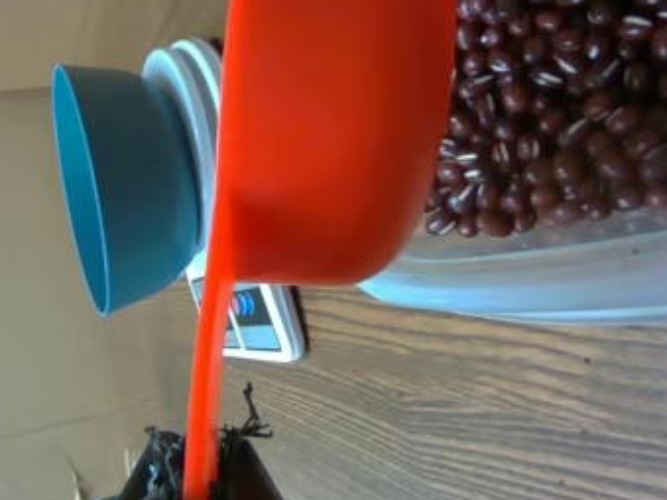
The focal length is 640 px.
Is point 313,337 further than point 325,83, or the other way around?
point 313,337

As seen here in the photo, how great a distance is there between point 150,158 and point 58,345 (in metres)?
0.879

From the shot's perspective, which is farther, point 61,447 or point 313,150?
point 61,447

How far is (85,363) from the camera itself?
1.128 metres

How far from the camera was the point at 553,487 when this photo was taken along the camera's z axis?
23.1cm

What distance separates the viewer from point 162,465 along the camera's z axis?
79mm

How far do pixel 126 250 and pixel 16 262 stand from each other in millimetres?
849

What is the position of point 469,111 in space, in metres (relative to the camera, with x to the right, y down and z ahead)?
(0.033, -0.034, 0.165)

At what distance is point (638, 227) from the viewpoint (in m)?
0.140

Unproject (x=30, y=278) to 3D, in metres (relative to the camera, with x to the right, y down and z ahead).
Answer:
(-0.547, 0.053, 1.083)

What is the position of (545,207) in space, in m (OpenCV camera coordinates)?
(0.047, -0.010, 0.154)

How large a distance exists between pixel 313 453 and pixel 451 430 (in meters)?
0.153

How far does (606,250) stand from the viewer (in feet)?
0.346

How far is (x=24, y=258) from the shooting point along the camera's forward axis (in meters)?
1.078

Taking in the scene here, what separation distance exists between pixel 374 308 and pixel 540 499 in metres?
0.105

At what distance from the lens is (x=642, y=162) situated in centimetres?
14.0

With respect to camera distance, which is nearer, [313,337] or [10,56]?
[313,337]

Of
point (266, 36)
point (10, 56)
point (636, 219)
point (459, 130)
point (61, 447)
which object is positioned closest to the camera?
point (266, 36)

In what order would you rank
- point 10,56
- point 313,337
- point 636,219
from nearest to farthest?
point 636,219
point 313,337
point 10,56

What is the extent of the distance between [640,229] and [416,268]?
0.146 feet

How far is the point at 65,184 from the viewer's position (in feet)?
1.544

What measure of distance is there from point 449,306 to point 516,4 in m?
0.070

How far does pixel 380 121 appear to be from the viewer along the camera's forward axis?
8.8 centimetres
